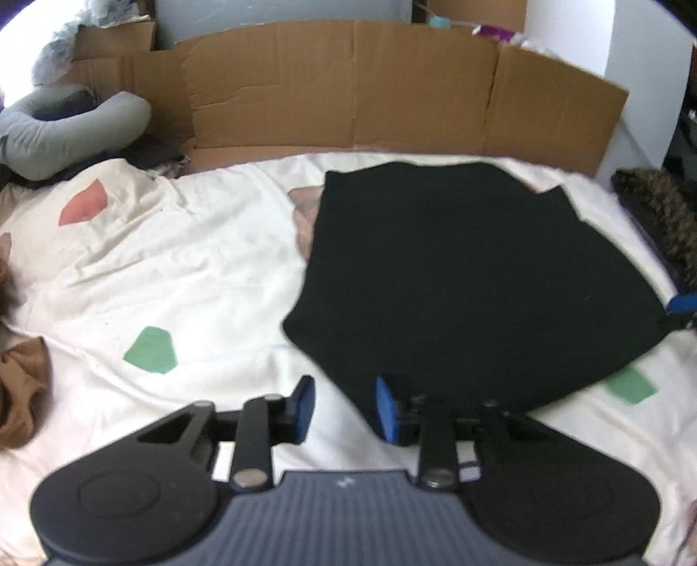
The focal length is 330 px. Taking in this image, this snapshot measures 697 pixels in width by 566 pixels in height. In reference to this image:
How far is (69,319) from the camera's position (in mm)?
194

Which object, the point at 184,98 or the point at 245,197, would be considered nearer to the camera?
the point at 245,197

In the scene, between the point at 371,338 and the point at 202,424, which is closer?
the point at 202,424

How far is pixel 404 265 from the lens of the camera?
0.23 m

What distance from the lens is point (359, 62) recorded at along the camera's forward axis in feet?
1.13

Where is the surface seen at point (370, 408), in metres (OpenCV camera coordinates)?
(0.014, 0.056, 0.165)

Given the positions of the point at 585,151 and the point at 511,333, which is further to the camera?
the point at 585,151

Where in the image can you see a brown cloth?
(22,392)

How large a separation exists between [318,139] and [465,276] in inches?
13.78

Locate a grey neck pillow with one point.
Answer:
[65,126]

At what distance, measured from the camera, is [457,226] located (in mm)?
261

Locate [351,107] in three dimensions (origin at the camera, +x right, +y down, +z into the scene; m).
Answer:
(0.012, -0.280, 0.404)

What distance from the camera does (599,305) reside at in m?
0.21

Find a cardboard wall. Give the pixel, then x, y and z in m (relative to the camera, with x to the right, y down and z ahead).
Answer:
(349, 87), at (0.008, -0.297, 0.377)

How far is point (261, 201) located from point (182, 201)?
0.09 meters

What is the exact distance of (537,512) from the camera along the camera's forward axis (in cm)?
4.1

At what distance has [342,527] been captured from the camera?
4.4 centimetres

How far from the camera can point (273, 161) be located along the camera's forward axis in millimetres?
350

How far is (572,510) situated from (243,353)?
187 mm

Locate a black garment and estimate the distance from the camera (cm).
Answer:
[471,279], 22.2 cm

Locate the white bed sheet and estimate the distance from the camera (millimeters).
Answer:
(183, 270), 239 millimeters

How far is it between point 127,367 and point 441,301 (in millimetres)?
216
